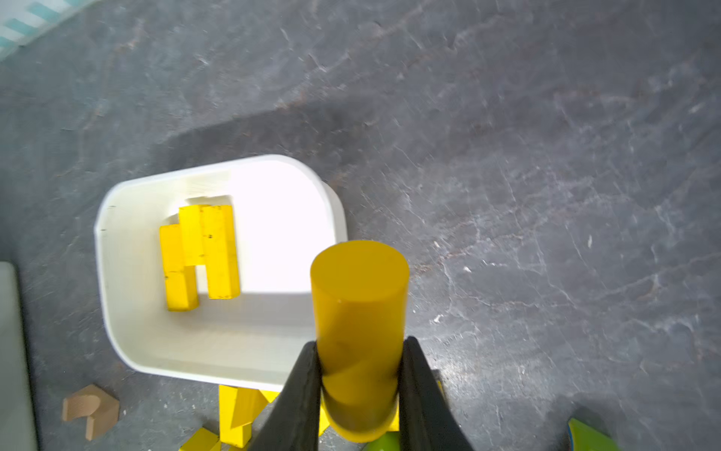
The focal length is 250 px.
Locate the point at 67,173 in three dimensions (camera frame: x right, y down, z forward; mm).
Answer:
(-407, -59, 357)

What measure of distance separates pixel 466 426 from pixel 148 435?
1.295 ft

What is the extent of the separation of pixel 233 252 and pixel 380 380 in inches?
9.28

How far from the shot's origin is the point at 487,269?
20.6cm

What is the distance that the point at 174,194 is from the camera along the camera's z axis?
0.262 metres

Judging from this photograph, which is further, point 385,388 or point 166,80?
point 166,80

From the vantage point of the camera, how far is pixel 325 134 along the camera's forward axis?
0.794 feet

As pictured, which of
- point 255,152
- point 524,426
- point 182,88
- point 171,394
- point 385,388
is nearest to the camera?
point 385,388

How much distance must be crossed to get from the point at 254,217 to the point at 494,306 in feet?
0.776

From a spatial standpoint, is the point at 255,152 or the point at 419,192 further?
the point at 255,152

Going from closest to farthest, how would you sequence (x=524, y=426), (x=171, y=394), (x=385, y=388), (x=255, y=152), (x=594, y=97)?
(x=385, y=388) → (x=594, y=97) → (x=524, y=426) → (x=255, y=152) → (x=171, y=394)

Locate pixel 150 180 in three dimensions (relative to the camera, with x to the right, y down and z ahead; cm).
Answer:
(-17.6, -3.0, 21.8)

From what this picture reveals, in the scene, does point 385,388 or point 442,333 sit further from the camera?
point 442,333

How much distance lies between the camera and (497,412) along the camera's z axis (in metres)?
0.207

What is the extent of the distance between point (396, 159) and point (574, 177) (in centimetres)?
13.3

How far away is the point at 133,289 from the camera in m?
0.268

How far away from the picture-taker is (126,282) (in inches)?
10.34

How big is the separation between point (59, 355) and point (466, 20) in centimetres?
65.7

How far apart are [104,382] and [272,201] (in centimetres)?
36.4

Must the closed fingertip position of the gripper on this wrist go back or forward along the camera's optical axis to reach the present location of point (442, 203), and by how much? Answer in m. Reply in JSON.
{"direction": "forward", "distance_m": 0.119}

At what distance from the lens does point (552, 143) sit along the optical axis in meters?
0.190

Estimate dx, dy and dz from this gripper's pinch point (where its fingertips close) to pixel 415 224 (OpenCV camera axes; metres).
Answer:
(0.052, -0.046, 0.126)

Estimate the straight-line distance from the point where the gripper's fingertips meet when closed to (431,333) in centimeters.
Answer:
14.8

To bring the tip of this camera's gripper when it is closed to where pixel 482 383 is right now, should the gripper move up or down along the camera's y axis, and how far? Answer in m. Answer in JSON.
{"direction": "down", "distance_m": 0.078}

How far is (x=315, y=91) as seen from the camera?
0.243m

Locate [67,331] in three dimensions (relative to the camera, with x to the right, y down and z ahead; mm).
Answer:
(-423, 156, 371)

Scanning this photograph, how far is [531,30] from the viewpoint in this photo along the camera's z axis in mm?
191
